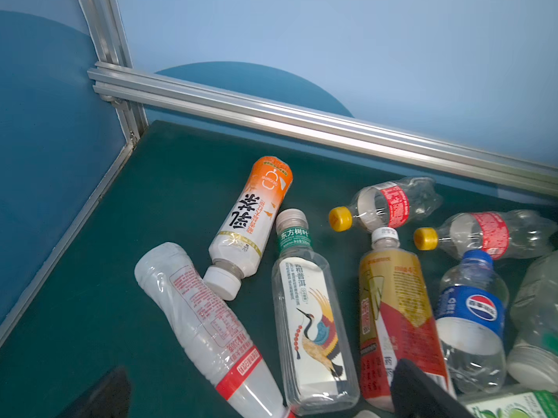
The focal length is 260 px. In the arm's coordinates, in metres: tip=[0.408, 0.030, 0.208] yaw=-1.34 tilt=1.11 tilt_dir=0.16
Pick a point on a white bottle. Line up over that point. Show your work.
White bottle: pixel (212, 335)
Going straight down, the gripper lands at: (232, 400)
Error right in the picture ~ -0.021 m
Error up in the picture ~ 0.044 m
Picture right, in the arm's axes = (cos(yaw), sin(yaw)) = (cos(-1.34), sin(-1.34)) = (0.229, -0.973)
Picture up, in the arm's axes = (-sin(yaw), cos(yaw)) = (0.973, 0.229)
Move = error right * picture right + error up * picture up = -0.021 * (0.229, -0.973) + 0.044 * (0.973, 0.229) = (0.038, 0.031) m
New position = tip + move = (0.408, 0.030) + (0.038, 0.031) = (0.446, 0.061) m
Length of the move = sqrt(0.038**2 + 0.031**2) = 0.049 m
Lined up to begin with (within 0.02 m)? 0.049 >= 0.02, so no
